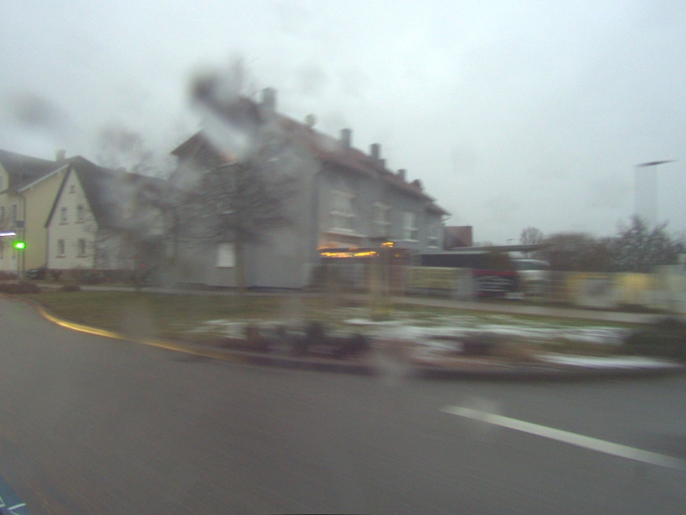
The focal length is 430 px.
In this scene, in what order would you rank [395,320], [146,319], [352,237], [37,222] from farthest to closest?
[37,222]
[352,237]
[146,319]
[395,320]

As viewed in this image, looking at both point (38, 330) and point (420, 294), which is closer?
point (38, 330)

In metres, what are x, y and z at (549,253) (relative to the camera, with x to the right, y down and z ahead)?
(6.80, -0.13, 14.52)

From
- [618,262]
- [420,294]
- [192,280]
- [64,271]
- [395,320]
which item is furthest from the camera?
[64,271]

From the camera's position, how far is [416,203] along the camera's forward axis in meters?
31.8

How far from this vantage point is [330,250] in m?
21.0

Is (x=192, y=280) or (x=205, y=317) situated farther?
(x=192, y=280)

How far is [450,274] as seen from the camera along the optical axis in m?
16.4

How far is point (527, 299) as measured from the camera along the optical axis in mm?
14940

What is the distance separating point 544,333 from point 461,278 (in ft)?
27.1

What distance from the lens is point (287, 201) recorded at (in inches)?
886

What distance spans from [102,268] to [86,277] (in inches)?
100

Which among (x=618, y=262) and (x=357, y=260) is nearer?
(x=618, y=262)

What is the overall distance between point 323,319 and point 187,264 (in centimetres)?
1899

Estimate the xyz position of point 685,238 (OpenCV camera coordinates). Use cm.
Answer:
(5094, -280, 6645)

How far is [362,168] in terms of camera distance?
24224 mm

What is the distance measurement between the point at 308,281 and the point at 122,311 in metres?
9.48

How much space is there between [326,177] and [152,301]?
10.4 metres

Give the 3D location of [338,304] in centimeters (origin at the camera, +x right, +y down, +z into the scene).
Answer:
(-17, 146, 1383)

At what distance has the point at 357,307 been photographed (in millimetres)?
12940

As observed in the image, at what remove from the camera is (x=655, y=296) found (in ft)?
42.4

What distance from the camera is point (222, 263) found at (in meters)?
24.3

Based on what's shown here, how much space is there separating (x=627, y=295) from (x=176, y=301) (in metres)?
15.0
